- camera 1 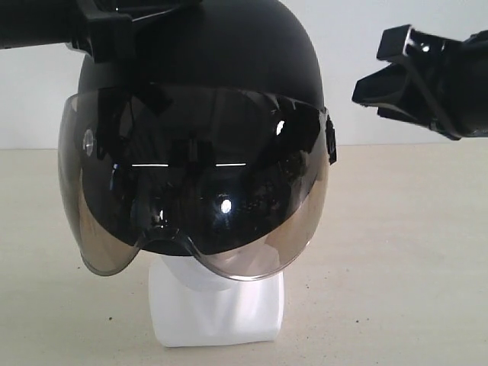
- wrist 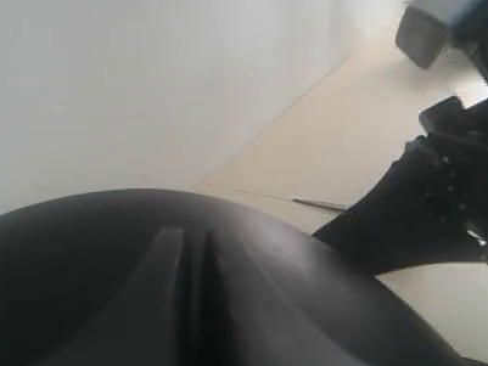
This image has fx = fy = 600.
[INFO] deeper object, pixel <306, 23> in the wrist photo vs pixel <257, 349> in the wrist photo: pixel <306, 23> in the wrist photo
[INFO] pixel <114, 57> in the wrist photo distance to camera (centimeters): 69.2
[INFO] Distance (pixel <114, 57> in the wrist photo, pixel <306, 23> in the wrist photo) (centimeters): 55.8
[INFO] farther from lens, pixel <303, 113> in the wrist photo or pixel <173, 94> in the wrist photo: pixel <303, 113> in the wrist photo
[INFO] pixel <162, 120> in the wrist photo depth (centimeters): 81.0
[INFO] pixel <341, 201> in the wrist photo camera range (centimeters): 89.0
